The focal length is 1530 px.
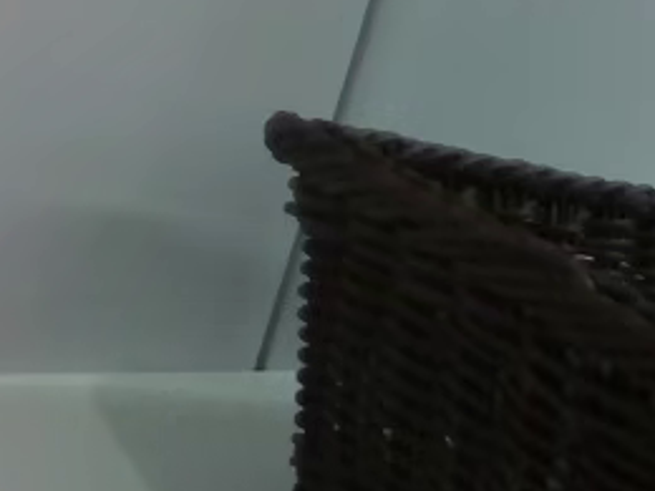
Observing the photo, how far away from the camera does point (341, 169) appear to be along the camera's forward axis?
1.371 ft

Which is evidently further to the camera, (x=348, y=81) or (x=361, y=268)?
(x=348, y=81)

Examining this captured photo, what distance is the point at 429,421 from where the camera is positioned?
1.319 feet

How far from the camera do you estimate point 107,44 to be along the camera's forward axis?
1.564 ft

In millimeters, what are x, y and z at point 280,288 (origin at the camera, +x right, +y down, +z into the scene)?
(-17, 16, 567)

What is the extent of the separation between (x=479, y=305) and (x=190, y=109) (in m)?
0.17

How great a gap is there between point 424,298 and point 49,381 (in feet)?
0.57

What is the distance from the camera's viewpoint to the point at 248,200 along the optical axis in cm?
53.8

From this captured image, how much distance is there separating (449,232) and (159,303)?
0.18 metres

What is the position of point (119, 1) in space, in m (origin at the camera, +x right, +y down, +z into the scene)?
(-0.063, -0.075, 0.473)

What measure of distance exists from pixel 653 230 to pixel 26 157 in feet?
0.73

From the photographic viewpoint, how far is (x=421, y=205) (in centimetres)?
38.8

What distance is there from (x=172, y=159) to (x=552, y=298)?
19.8cm

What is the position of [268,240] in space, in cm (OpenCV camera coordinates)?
(-2.1, -0.2, 55.3)

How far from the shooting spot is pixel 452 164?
1.636 feet

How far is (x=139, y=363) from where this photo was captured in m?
0.54

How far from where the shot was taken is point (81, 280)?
509 millimetres

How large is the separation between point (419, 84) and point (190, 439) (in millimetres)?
154

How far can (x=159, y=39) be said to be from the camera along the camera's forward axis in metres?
0.49
